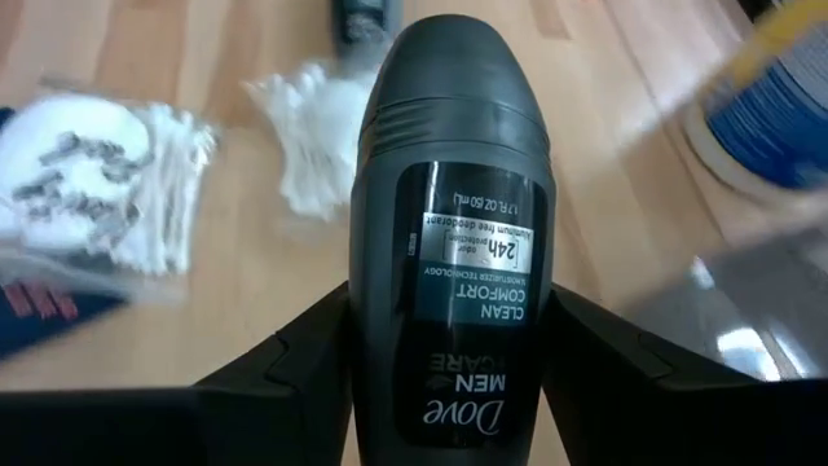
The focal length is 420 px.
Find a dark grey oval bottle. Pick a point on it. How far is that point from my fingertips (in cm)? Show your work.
Where the fingertips would meet: pixel (452, 302), depth ≈ 10.9 cm
Dark grey oval bottle: pixel (453, 196), depth ≈ 7.7 cm
Forward = object depth - fingertip depth = 7.7 - 10.9 = -3.2 cm
Right of the fingertips ≈ -0.3 cm
Down from the fingertips ≈ -2.5 cm
Total distance = √(forward² + right² + down²) = √((-3.2)² + (-0.3)² + (-2.5)²) = 4.1 cm
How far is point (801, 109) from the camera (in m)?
0.22
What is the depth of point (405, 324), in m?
0.08
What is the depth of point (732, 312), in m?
0.23
